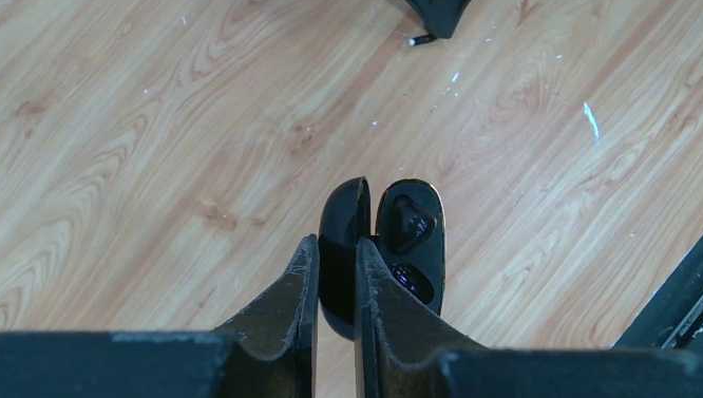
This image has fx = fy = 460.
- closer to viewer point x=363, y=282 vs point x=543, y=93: point x=363, y=282
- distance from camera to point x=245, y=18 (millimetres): 359
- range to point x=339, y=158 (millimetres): 349
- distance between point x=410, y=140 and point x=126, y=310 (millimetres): 256
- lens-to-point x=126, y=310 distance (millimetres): 351
